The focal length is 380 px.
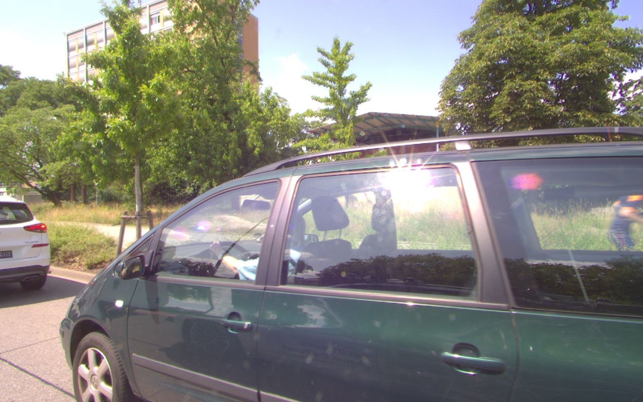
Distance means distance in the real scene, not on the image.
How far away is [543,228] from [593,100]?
13.8 m

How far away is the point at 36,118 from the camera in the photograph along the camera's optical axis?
87.5ft

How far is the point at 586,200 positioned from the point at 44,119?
112 feet

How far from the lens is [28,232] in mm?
5992

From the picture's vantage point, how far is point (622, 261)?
242 cm

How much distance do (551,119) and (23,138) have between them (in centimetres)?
3214

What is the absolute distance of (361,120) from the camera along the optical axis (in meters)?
16.6

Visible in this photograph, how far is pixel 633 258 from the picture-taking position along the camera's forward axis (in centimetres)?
233

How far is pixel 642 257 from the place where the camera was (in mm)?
2306

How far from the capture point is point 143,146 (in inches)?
306

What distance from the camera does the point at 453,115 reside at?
15.9 m

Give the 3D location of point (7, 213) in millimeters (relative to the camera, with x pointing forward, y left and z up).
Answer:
(6341, 5401, -206)

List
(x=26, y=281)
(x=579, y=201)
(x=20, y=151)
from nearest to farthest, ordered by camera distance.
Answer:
1. (x=579, y=201)
2. (x=26, y=281)
3. (x=20, y=151)

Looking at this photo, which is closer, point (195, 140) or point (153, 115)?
point (153, 115)

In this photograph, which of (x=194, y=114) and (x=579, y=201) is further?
(x=194, y=114)

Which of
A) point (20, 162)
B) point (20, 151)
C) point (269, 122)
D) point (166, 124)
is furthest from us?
point (20, 162)

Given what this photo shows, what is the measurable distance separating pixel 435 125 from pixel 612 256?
45.0 metres

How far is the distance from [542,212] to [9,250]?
7.18 meters

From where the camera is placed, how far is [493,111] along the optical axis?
45.1 feet

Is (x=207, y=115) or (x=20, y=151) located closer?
(x=207, y=115)

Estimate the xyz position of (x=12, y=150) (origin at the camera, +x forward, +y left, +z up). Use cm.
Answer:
(2686, 2253, 351)

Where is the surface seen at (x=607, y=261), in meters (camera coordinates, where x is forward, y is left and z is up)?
(2.34, -1.74, -0.36)

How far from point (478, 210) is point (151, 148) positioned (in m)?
9.03
